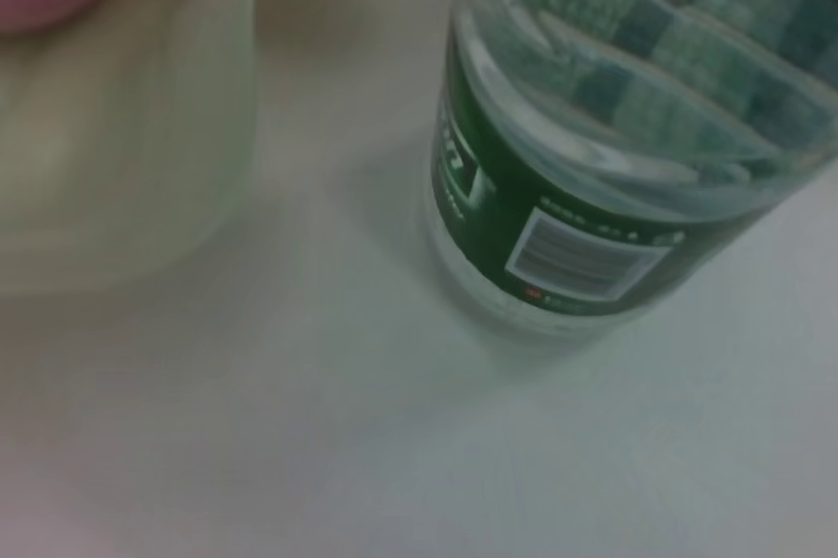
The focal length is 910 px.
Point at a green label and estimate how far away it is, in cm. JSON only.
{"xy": [566, 256], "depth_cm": 15.0}
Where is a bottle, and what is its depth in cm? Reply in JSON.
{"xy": [634, 113], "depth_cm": 11.0}
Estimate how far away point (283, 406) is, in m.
0.195
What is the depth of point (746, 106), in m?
0.104
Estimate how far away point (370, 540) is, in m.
0.192
